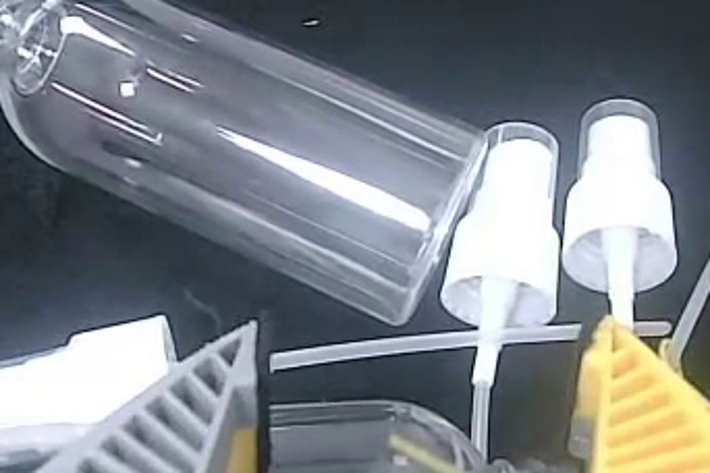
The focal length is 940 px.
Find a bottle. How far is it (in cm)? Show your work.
Position in the image: (266, 150)
Opposite edges: (155, 212), (234, 31)
Span in the image = sqrt((234 - 155)^2 + (212 - 31)^2) = 197 px
Physical span ≈ 4.2 cm
Depth = focal length * physical span / span in the image = 940 * 4.2 / 197 = 20.0 cm
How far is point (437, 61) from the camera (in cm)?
25.2
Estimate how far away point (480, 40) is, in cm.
25.8
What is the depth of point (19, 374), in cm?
18.0
